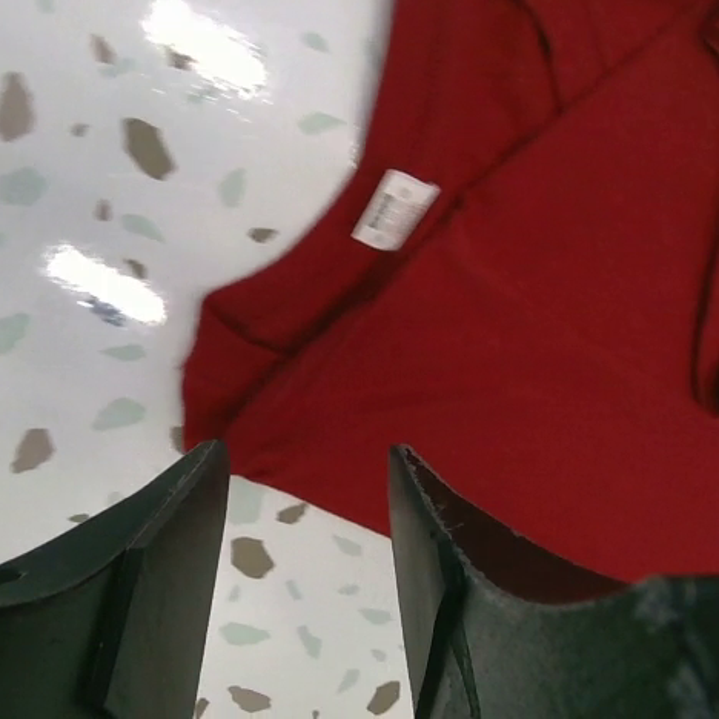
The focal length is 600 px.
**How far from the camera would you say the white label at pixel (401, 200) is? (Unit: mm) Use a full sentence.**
The estimated depth of the white label at pixel (401, 200) from the camera is 208mm.

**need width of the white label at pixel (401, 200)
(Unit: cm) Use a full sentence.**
The real width of the white label at pixel (401, 200) is roughly 1.7cm.

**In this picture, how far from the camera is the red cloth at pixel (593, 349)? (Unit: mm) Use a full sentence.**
In camera coordinates, the red cloth at pixel (593, 349) has a depth of 231mm.

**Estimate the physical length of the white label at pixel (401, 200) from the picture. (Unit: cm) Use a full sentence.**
The real-world length of the white label at pixel (401, 200) comes to approximately 2.7cm.

